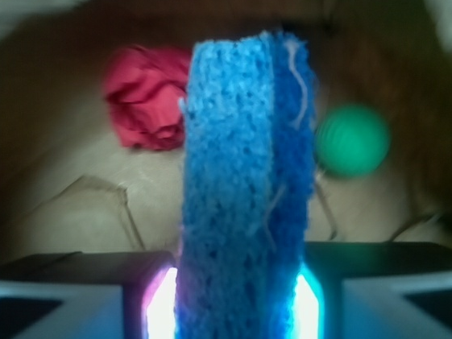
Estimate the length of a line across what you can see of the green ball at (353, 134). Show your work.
Real span ≈ 3.9 cm
Endpoints: (353, 105), (353, 176)
Span in the image = 176 − 105 = 71 px
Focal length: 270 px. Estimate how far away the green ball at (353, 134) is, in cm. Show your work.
Depth = focal length × real span ÷ span in the image = 270 × 3.9 ÷ 71 = 14.8 cm
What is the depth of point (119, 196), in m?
0.150
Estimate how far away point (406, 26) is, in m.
0.083
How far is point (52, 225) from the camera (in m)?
0.144
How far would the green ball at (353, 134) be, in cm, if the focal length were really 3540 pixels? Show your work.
Depth = focal length × real span ÷ span in the image = 3540 × 3.9 ÷ 71 = 194.5 cm
